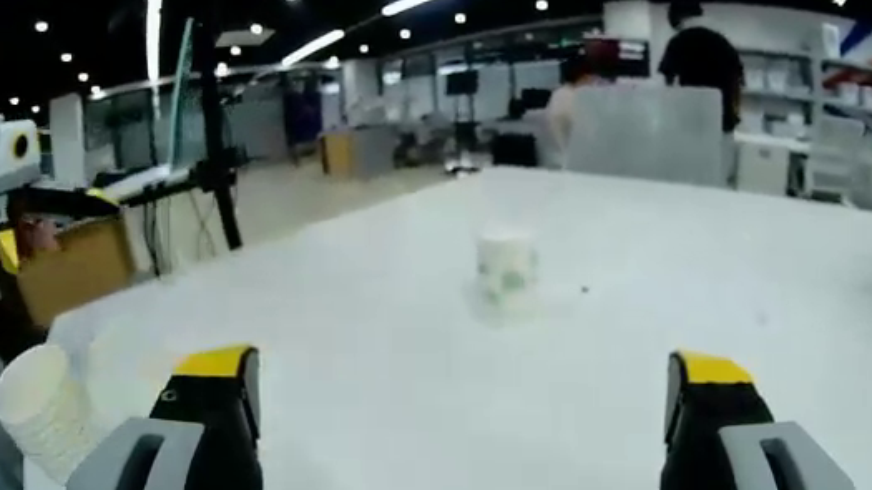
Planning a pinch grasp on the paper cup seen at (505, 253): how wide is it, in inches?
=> I'd say 2.1 in.
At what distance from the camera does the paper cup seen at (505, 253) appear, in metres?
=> Somewhere near 0.295 m.
